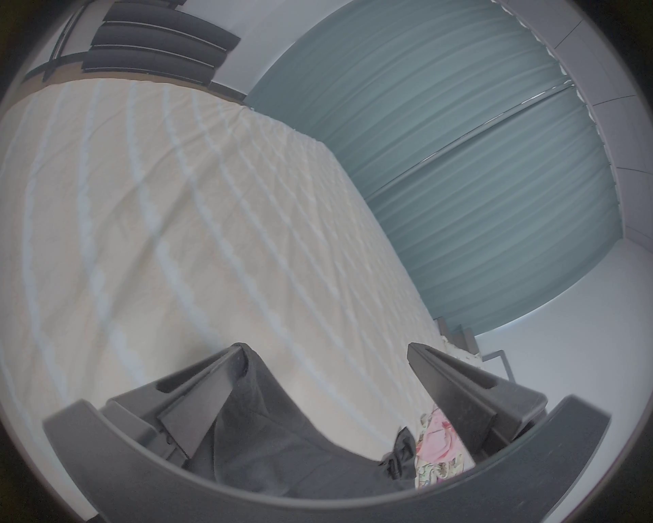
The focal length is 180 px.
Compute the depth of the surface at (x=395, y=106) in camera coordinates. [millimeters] approx. 981 mm
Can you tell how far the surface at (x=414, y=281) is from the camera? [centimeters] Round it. approx. 143 cm
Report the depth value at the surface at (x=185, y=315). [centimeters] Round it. approx. 14 cm
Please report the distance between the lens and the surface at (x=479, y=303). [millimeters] approx. 1258 mm
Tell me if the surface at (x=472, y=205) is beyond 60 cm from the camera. yes
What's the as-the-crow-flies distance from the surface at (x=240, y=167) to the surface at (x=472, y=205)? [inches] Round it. approx. 58 in
